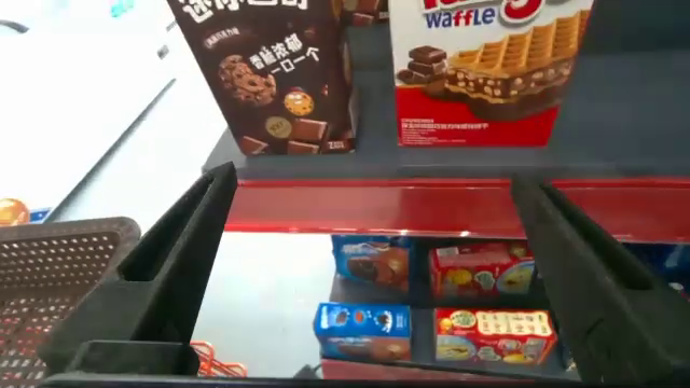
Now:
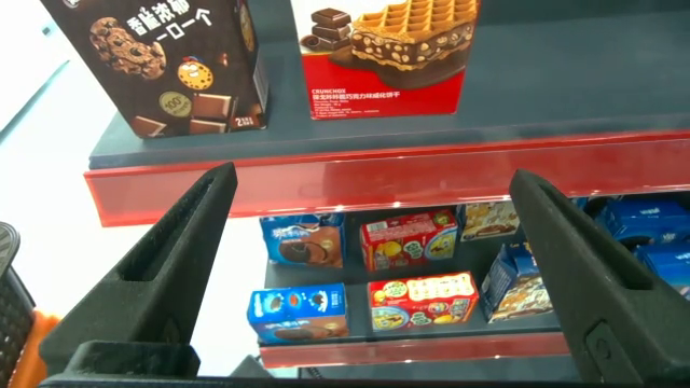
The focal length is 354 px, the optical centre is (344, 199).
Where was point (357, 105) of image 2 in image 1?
[444, 134]
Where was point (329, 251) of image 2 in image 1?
[396, 272]
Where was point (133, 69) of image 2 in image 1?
[248, 97]
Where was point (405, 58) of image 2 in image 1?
[497, 92]
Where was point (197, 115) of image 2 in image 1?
[295, 137]
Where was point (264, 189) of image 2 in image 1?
[349, 208]
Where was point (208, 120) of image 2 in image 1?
[304, 142]
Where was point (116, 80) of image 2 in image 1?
[233, 105]
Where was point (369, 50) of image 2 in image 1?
[461, 83]
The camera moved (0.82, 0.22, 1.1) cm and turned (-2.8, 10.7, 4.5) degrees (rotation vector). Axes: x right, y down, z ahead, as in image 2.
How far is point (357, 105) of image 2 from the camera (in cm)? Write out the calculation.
Match in image 1: (444, 134)
Lens distortion: small
Without the rotation = (444, 134) rotated by (2.8, -10.7, -4.5) degrees = (370, 113)
Parallax in x = 370 - 357 = 13 px
Pixels from centre = 370 - 344 = 26 px
Depth = (focal length * move right - pixels from centre * move ahead) / parallax = (354 * 0.82 - 26 * 1.1) / 13 = (290.28 - 28.6) / 13 = 261.68 / 13 = 20.1 cm
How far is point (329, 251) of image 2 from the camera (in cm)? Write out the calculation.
Match in image 1: (396, 272)
Lens distortion: small
Without the rotation = (396, 272) rotated by (2.8, -10.7, -4.5) degrees = (334, 252)
Parallax in x = 334 - 329 = 5 px, too small to triangulate
Estimated depth ~ 52.3 cm
